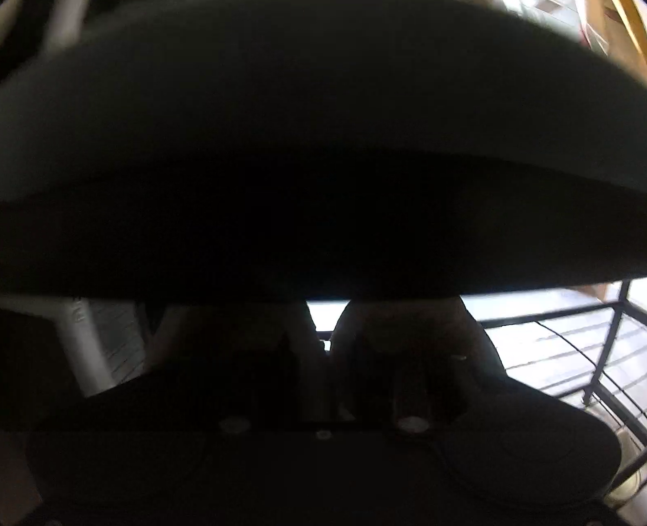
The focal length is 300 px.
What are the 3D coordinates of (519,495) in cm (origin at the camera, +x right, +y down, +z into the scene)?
(3.3, 3.9, 3.2)

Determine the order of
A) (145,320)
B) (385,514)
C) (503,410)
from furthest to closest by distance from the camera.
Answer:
(145,320) → (503,410) → (385,514)

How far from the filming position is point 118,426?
0.047 metres

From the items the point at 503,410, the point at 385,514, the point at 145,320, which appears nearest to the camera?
the point at 385,514

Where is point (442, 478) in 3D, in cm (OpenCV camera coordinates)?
(2.1, 3.7, 4.0)

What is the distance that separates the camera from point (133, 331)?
326 millimetres

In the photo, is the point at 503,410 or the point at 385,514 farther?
the point at 503,410

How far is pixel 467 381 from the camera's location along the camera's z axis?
7.0cm

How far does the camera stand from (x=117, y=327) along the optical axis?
11.34 inches

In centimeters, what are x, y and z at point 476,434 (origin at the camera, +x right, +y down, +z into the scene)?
(3.1, 3.5, 4.9)

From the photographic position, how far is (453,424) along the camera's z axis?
0.054 metres

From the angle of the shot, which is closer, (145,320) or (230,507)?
(230,507)

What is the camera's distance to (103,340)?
24.7 cm

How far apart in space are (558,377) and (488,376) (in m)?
0.844

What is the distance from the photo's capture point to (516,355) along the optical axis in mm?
743

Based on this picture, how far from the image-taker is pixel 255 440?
0.170 ft

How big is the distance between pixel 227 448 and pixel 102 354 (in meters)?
0.280

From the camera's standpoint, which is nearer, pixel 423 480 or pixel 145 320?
pixel 423 480

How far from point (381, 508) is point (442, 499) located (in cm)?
1.0

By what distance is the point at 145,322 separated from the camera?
0.347 meters

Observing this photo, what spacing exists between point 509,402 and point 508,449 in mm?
16

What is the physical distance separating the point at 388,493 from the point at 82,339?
0.274 m

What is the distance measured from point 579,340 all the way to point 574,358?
0.139 meters
